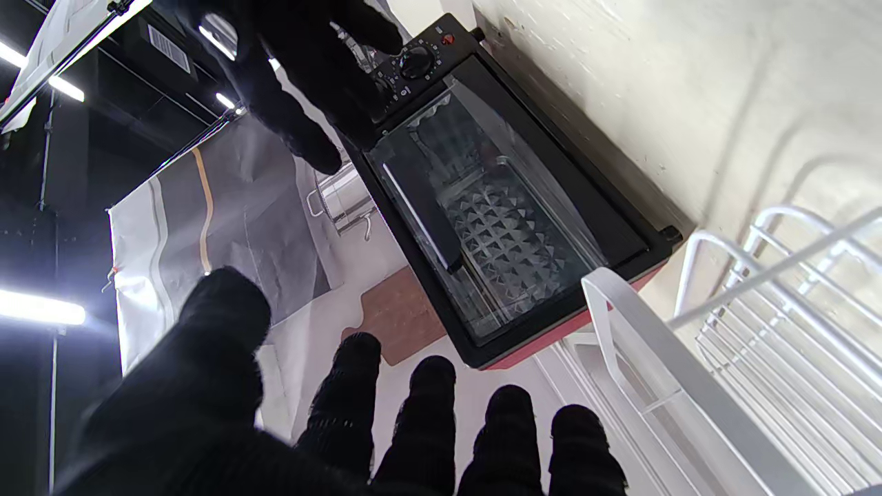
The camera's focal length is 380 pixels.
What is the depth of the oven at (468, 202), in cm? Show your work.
True size ≈ 17.5 cm
Endpoints: (403, 251), (561, 133)
Size in pixels = √((561 − 403)² + (251 − 133)²) = 197 px
Distance from the camera = focal length × true size ÷ size in pixels = 380 × 17.5 ÷ 197 = 33.8 cm
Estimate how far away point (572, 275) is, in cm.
30.0
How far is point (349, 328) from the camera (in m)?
0.706
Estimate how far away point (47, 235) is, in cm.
224.6
